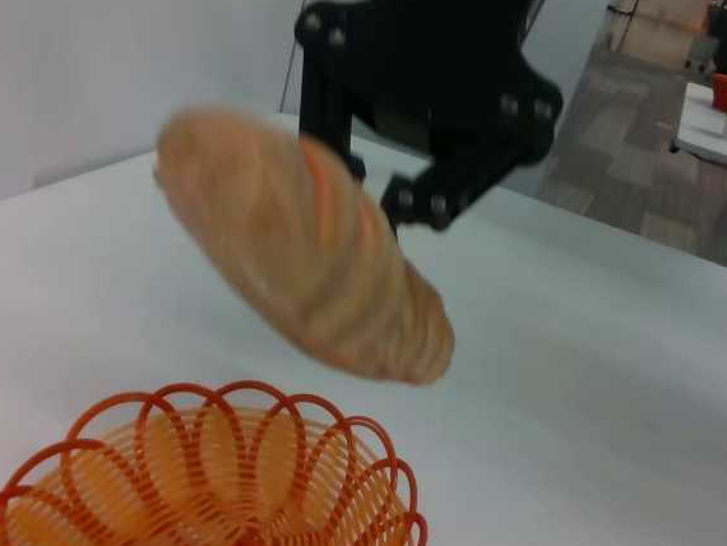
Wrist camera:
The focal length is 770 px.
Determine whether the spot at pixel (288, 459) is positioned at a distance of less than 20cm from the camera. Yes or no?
No.
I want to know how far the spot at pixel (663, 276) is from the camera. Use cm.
70.3cm.
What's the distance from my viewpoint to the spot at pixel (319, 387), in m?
0.421m.
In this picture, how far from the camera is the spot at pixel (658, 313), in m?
0.626m.
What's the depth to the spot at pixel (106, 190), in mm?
579mm.
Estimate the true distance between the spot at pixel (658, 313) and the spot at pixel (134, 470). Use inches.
18.3in.
